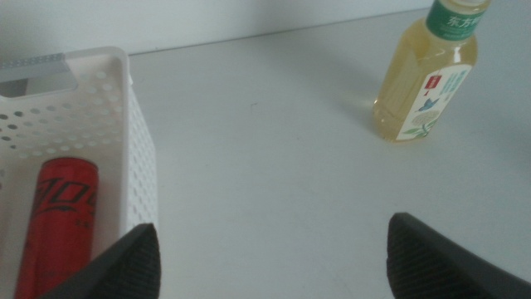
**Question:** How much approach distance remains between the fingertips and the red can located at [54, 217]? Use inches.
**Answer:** 6.9 inches

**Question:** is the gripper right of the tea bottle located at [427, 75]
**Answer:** No

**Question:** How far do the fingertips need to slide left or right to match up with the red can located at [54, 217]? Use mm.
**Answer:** Left by 181 millimeters

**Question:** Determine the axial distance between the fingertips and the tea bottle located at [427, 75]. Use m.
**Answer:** 0.236 meters

